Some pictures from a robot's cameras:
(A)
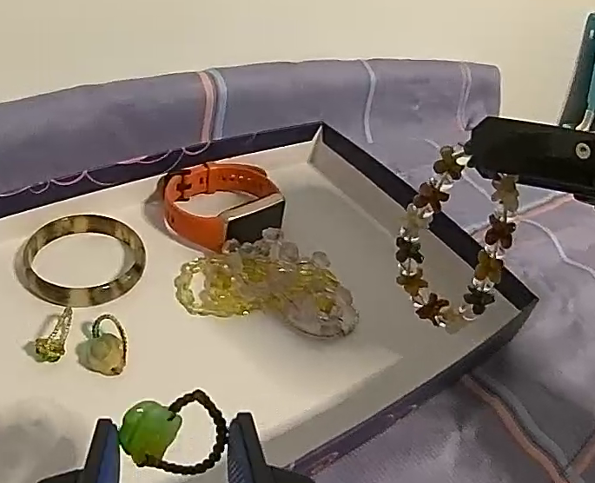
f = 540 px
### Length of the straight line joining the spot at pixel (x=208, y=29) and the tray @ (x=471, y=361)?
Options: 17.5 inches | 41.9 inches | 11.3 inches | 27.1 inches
11.3 inches

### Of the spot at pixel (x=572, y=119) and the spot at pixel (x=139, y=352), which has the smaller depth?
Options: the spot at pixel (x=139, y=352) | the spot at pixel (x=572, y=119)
the spot at pixel (x=139, y=352)

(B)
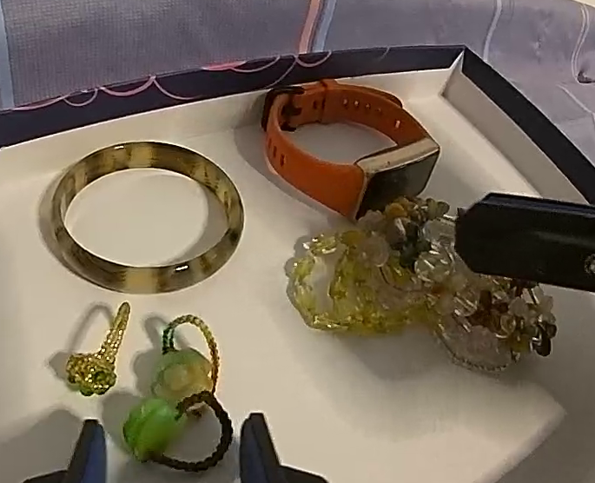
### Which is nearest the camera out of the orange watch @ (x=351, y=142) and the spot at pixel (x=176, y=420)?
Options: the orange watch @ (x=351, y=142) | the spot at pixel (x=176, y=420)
the spot at pixel (x=176, y=420)

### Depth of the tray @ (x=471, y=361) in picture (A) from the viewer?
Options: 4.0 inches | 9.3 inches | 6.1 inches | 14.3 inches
9.3 inches

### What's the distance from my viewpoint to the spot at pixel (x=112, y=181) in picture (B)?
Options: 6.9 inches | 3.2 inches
6.9 inches

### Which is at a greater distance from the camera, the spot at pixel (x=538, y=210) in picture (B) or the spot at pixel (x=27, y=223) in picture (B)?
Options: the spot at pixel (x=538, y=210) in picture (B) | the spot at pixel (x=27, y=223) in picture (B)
the spot at pixel (x=27, y=223) in picture (B)

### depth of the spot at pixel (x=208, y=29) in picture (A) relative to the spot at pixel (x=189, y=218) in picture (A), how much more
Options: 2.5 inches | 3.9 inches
3.9 inches

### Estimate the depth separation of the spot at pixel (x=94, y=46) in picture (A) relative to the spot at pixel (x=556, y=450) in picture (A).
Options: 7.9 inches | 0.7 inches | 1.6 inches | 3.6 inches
3.6 inches

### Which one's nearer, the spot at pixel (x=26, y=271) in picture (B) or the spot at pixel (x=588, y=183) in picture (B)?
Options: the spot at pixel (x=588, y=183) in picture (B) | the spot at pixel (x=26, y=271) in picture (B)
the spot at pixel (x=26, y=271) in picture (B)

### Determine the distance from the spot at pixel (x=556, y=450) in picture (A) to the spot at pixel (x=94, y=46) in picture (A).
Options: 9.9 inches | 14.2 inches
14.2 inches

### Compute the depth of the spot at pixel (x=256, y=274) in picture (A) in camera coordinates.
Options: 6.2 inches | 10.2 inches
10.2 inches

